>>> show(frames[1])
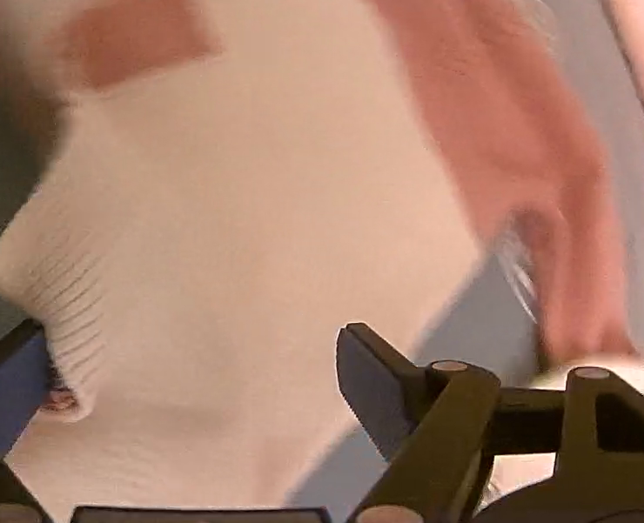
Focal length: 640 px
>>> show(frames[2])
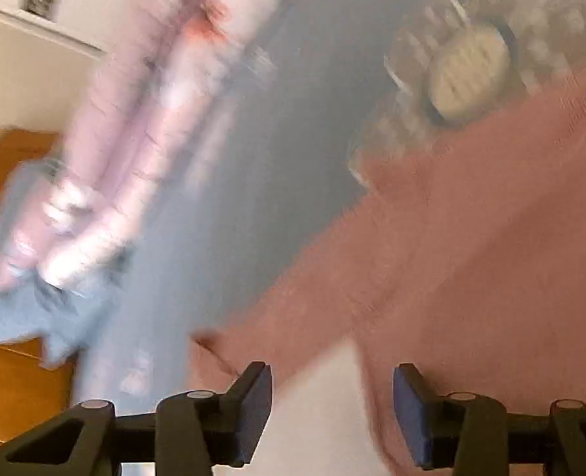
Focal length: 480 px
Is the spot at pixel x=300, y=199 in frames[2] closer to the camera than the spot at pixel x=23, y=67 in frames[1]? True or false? false
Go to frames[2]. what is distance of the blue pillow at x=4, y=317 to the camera ~1070 mm
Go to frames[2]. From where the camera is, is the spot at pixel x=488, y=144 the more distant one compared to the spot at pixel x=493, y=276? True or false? true
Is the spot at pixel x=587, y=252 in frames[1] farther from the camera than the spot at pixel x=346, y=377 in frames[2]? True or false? true
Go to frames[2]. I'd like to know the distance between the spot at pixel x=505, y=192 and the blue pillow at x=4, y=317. ~1242 mm
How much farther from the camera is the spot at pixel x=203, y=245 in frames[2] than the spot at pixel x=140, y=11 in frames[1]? 305 mm
